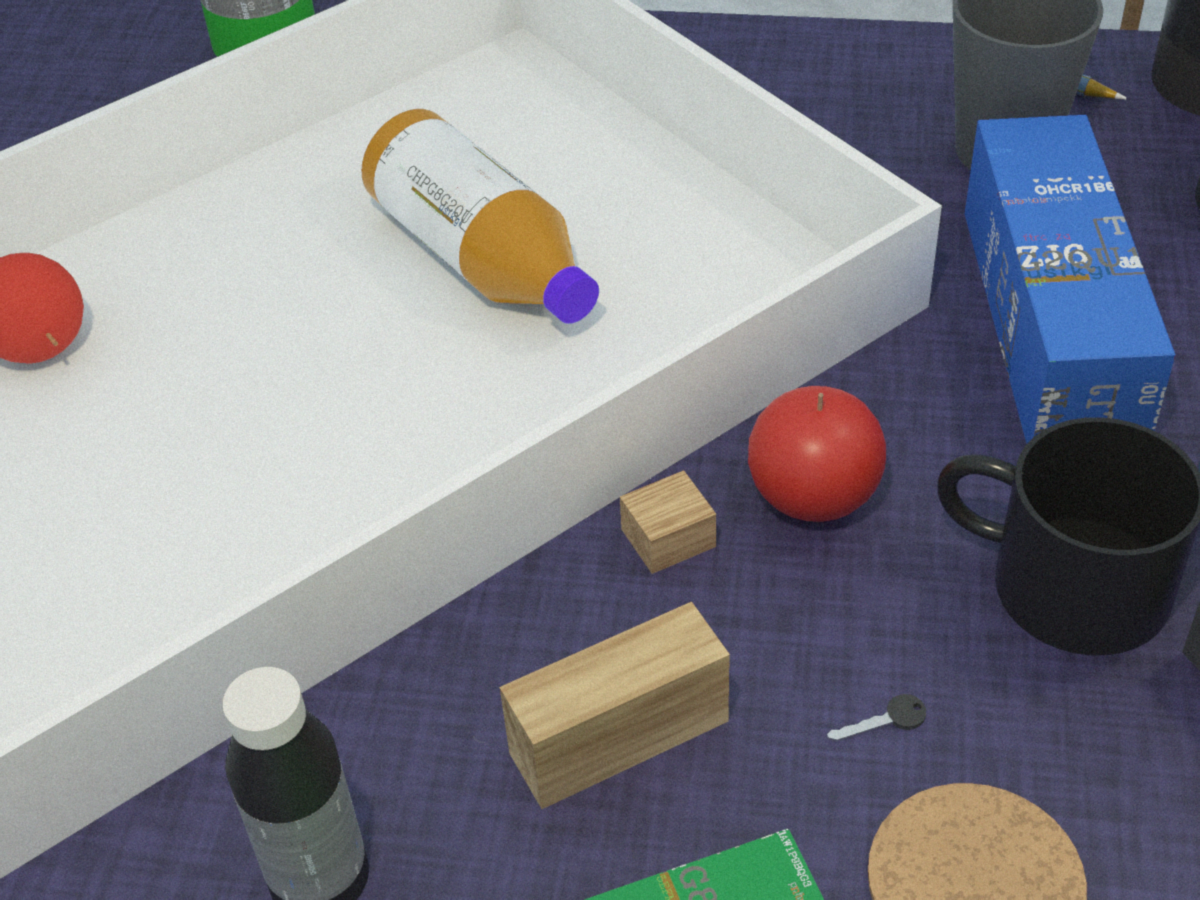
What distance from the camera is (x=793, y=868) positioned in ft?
2.408

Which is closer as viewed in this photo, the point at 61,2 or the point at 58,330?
the point at 58,330

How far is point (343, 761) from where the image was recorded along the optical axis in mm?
805

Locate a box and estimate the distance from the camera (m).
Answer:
(1063, 276), 0.908 m

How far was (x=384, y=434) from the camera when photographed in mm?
946

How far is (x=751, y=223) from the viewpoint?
41.59 inches

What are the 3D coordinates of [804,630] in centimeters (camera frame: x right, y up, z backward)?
(10.1, -8.9, -84.5)

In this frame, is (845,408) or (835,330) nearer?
(845,408)

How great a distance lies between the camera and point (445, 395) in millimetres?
965

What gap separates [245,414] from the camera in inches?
37.85

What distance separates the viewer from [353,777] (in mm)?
798

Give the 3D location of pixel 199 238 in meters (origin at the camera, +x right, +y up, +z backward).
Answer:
(-0.250, 0.132, -1.070)

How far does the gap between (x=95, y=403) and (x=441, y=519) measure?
0.265 meters

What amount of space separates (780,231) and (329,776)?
0.498 metres

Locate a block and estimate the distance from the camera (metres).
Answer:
[616,704], 0.756 metres

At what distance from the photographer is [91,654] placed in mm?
851

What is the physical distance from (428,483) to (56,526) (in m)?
0.198

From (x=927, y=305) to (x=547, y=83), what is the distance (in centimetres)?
32.7

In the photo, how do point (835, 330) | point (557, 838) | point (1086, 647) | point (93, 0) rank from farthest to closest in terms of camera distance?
point (93, 0)
point (835, 330)
point (1086, 647)
point (557, 838)
